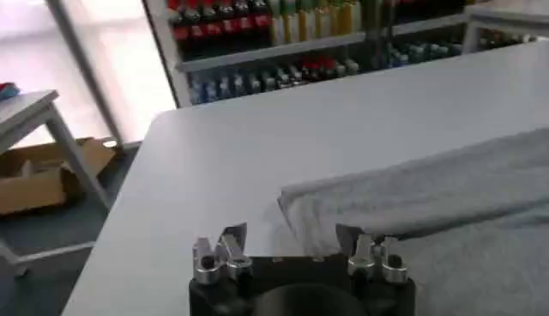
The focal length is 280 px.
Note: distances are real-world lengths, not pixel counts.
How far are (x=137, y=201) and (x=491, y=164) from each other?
42.4cm

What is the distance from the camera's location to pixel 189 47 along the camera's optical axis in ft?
4.150

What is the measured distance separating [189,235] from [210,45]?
116.6cm

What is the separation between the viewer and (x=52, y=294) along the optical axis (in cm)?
115.0

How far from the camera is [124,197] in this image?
0.365m

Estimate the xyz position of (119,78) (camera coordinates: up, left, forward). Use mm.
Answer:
(541, 1016, 1833)

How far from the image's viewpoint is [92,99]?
187.3cm

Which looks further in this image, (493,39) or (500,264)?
(493,39)

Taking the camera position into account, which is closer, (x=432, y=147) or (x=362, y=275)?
(x=362, y=275)

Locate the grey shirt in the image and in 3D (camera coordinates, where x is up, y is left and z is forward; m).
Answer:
(447, 206), at (-0.043, -0.164, 0.268)

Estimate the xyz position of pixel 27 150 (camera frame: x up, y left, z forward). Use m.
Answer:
(0.072, 1.637, 1.856)

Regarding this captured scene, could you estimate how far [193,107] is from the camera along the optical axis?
0.597 meters

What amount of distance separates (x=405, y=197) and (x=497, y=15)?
119.2cm

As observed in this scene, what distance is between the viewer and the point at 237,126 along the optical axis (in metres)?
0.496

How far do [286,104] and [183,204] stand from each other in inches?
11.62

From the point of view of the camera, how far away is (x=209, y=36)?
4.047 ft

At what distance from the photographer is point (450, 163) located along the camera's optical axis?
328mm

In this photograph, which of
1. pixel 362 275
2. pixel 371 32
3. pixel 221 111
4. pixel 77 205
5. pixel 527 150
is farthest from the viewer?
pixel 77 205
